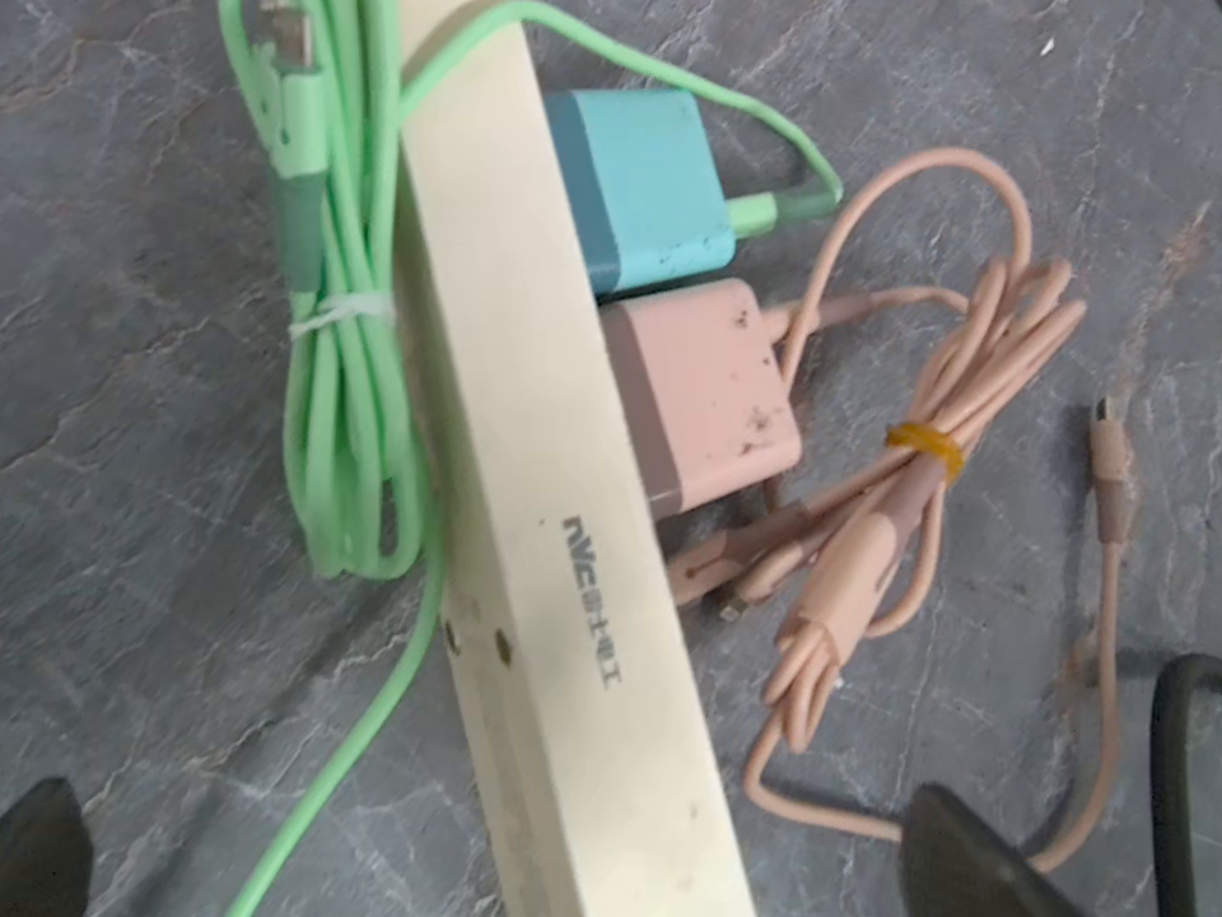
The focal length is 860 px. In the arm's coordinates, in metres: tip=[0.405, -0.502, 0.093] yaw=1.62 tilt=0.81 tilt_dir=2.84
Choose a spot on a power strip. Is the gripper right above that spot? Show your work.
Power strip: at (582, 524)
Going straight down, the gripper lands at: (370, 746)
Offset right in the picture: about 0.020 m
Offset up in the picture: about 0.035 m
Picture right, in the arm's axes = (cos(yaw), sin(yaw)) = (cos(1.62), sin(1.62)) = (-0.049, 0.999)
Picture up, in the arm's axes = (-sin(yaw), cos(yaw)) = (-0.999, -0.049)
Move = offset right * picture right + offset up * picture up = 0.020 * (-0.049, 0.999) + 0.035 * (-0.999, -0.049) = (-0.036, 0.018) m
Target = tip + move = (0.405, -0.502) + (-0.036, 0.018) = (0.369, -0.484) m
Length of the move = sqrt((-0.036)^2 + 0.018^2) = 0.040 m
Lined up (within 0.02 m)? 0.040 >= 0.02, so no
